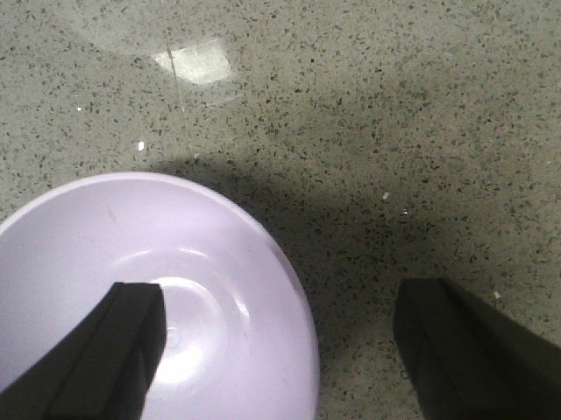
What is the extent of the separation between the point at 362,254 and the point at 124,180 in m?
0.11

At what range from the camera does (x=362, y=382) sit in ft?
0.65

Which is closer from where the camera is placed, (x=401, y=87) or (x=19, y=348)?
(x=19, y=348)

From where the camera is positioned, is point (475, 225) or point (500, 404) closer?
point (500, 404)

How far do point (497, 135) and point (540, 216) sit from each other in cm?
4.3

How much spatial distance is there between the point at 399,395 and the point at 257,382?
0.224ft

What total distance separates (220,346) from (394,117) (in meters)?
0.14

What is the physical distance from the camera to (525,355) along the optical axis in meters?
0.07

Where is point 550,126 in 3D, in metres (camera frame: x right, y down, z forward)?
(0.130, -0.034, 0.209)

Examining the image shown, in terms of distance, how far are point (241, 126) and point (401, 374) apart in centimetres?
14.0

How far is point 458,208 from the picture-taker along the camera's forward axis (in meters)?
0.21

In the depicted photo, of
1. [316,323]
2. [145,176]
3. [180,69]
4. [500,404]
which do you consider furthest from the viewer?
[180,69]

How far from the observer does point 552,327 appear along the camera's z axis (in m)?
0.20

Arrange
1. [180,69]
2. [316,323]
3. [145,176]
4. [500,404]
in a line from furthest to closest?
[180,69]
[316,323]
[145,176]
[500,404]

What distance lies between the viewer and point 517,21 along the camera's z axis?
218 millimetres

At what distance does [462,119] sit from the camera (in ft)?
0.70

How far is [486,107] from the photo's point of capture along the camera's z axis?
0.21 meters

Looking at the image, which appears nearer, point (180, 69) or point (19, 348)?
point (19, 348)

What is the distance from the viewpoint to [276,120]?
0.719 feet

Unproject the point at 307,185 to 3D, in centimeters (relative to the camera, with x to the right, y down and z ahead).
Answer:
(1.4, -0.5, 21.3)

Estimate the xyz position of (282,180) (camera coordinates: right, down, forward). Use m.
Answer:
(0.002, -0.008, 0.214)

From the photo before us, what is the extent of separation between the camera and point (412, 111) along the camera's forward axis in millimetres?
215

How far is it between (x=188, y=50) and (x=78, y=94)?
62 millimetres
